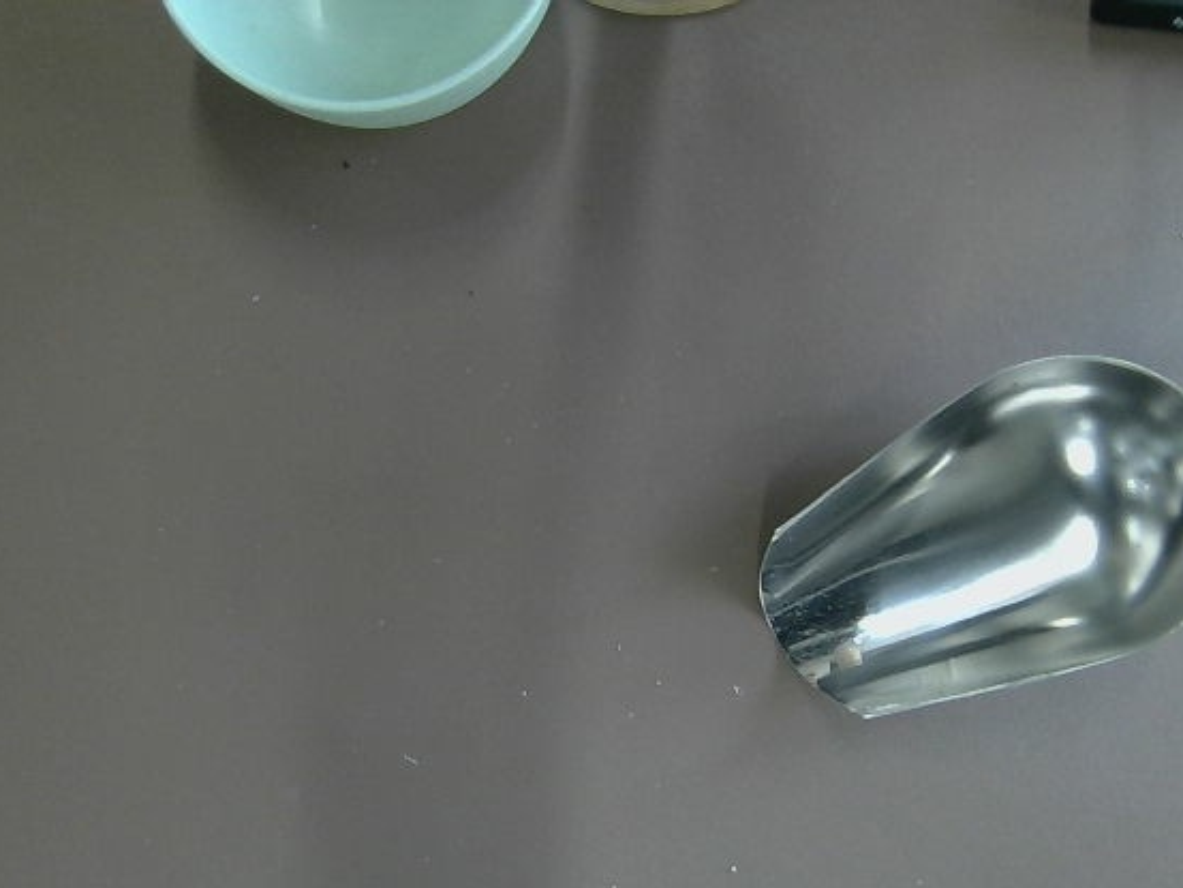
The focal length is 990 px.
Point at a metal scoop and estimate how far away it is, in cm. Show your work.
Pixel: (1042, 529)
Edge pixels: (996, 377), (1071, 668)
Apparent size = sqrt((1071 - 996)^2 + (668 - 377)^2) = 301 px
Physical size ≈ 9.8 cm
Depth = focal length * physical size / apparent size = 990 * 9.8 / 301 = 32.2 cm
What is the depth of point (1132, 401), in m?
0.31
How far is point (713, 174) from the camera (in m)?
0.35
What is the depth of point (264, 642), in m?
0.35
